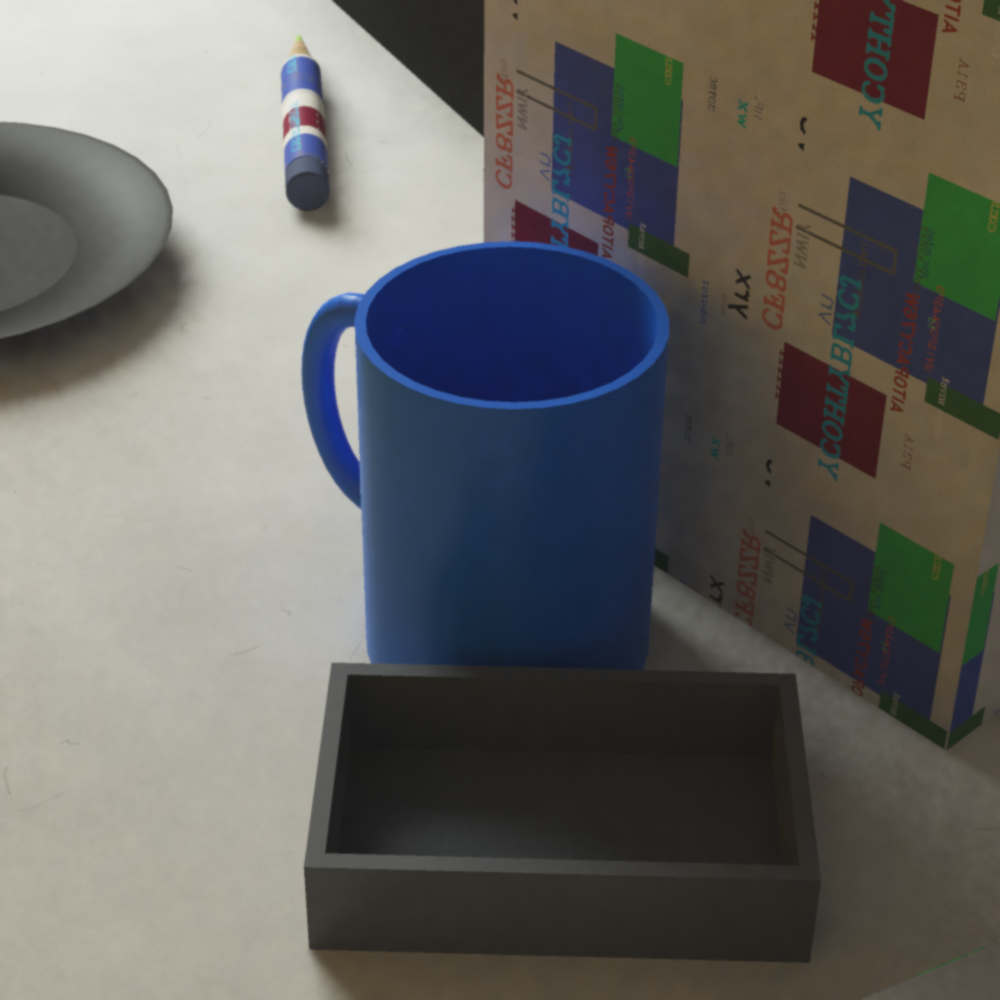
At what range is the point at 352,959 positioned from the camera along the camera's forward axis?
55.1cm

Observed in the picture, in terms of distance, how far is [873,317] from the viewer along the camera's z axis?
565 mm

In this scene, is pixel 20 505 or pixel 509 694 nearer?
pixel 509 694

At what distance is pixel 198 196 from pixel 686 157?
0.323 meters

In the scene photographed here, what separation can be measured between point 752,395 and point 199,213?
318 mm

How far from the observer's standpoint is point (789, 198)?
0.570 metres

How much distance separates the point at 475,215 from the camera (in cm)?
85.6

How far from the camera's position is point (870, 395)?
57.7 cm

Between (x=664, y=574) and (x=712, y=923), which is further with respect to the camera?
(x=664, y=574)

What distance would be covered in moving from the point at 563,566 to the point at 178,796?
0.401 feet

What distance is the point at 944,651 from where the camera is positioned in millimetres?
597

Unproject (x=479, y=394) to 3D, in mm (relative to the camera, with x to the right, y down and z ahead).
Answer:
(-6, -31, 646)

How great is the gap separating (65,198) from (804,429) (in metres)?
0.366

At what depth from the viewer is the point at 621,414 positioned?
0.567 m

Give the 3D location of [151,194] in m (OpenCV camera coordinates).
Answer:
(-0.133, -0.116, 0.835)

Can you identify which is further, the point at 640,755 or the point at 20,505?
the point at 20,505

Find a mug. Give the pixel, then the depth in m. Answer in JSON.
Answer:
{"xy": [494, 481], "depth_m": 0.566}

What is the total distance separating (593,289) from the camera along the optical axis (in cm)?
61.7
